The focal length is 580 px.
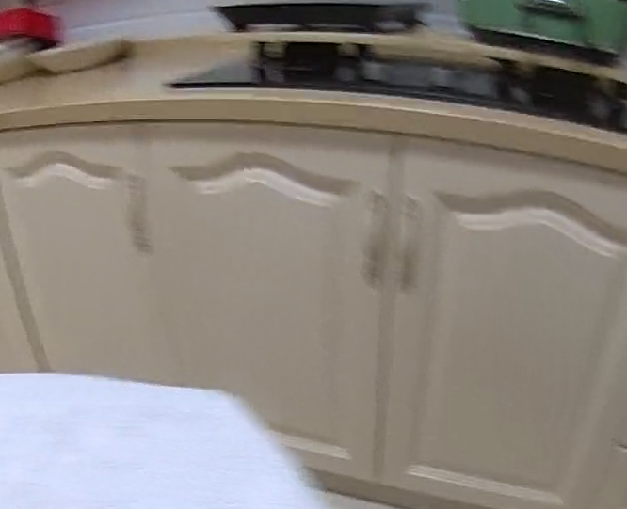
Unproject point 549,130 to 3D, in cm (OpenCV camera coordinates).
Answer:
(31.2, -18.3, 76.7)

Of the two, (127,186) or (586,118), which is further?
(127,186)

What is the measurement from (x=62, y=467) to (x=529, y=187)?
2.339ft

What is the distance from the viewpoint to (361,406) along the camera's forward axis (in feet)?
3.689

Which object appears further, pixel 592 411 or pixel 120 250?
pixel 120 250

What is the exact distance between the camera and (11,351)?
47.10 inches

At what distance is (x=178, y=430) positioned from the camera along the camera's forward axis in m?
0.367

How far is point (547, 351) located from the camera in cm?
92.7

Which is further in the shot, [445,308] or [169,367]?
[169,367]

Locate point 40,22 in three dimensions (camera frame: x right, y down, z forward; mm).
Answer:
(-774, -692, 1483)

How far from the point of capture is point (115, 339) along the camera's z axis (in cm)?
126.3

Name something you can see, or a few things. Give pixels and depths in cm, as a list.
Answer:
- white table (176, 490): 32.1 cm
- green pot (543, 1): 78.2 cm
- stove (430, 76): 100.6 cm

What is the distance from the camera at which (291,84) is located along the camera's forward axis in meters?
0.940

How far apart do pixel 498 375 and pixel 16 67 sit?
55.84 inches

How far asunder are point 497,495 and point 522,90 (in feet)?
2.561

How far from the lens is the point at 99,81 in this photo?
3.700 feet

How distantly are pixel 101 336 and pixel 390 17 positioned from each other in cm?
88.1

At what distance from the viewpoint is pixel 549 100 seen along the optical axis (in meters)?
0.903
